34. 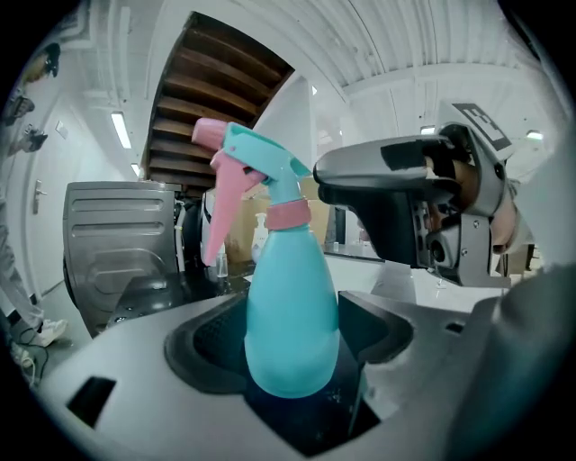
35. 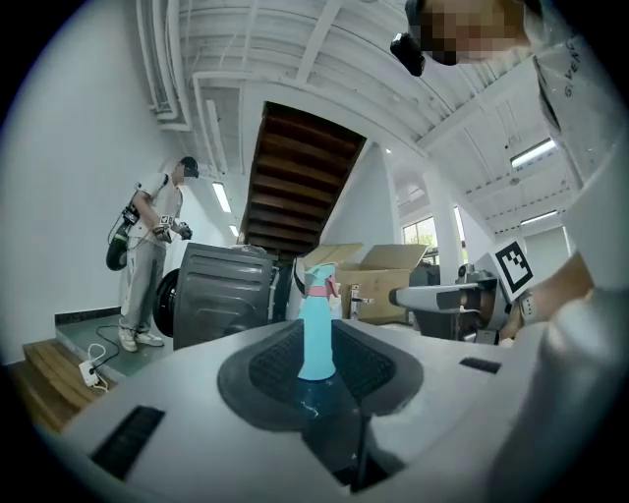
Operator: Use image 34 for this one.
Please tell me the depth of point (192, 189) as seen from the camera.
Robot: 189 cm
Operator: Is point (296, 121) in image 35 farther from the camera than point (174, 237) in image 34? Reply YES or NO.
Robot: YES
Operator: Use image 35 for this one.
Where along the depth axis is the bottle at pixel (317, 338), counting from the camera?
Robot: 21 cm
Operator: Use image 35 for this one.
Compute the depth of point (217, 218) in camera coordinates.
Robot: 359 cm
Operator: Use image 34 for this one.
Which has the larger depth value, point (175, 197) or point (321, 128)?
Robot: Point (321, 128)
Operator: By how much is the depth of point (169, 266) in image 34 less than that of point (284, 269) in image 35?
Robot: 171 cm
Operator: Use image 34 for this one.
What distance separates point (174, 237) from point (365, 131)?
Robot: 244 cm
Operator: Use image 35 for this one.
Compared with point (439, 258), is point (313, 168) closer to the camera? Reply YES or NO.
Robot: NO
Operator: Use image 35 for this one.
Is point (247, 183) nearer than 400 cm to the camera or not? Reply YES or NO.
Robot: YES
